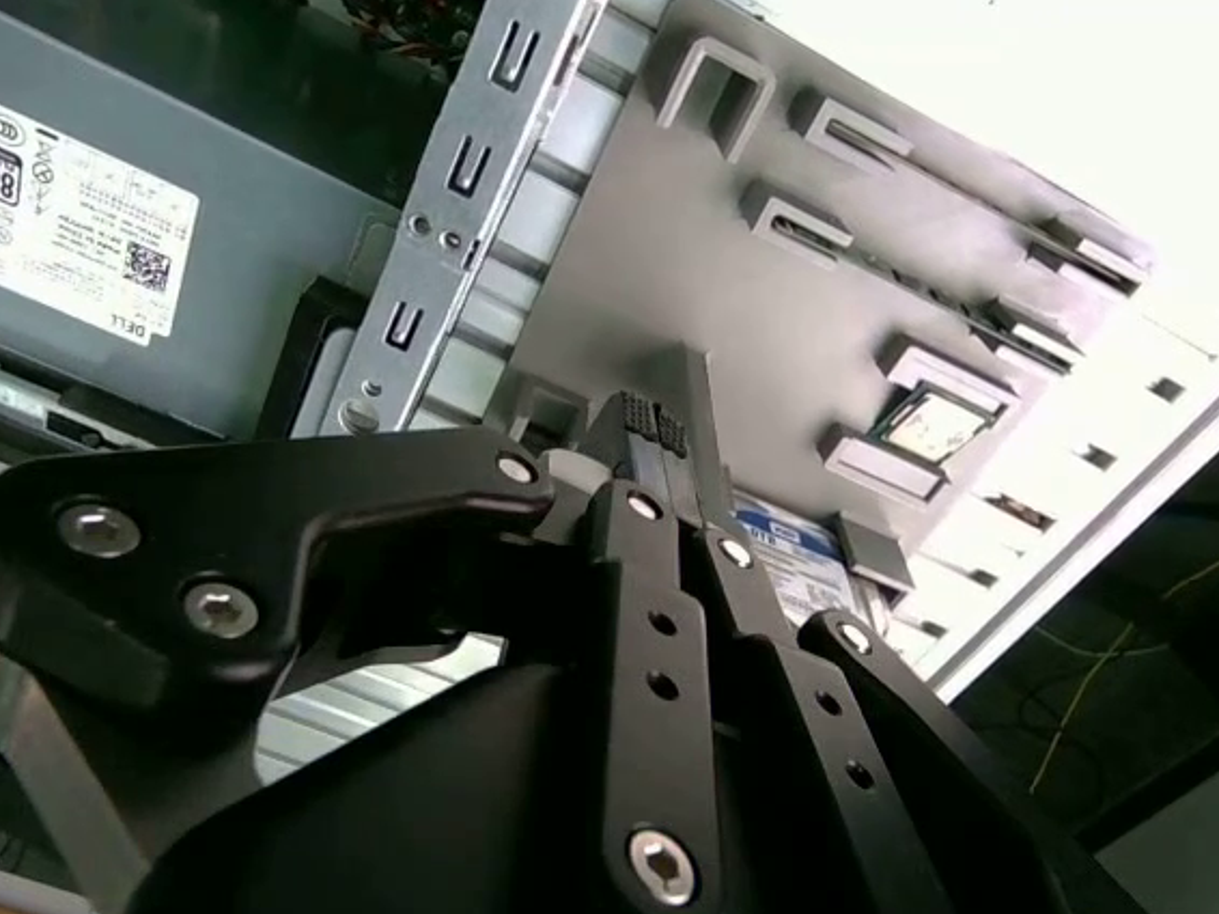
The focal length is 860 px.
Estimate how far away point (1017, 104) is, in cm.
31.2
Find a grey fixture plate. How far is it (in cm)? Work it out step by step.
Location: (660, 264)
Edges: (595, 172), (1030, 404)
Size in pixels = √((1030 - 595)² + (404 - 172)²) = 493 px
True size ≈ 21.3 cm
Distance from the camera = focal length · true size / size in pixels = 860 · 21.3 / 493 = 37.2 cm
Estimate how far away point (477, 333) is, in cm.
37.2
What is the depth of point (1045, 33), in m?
0.299
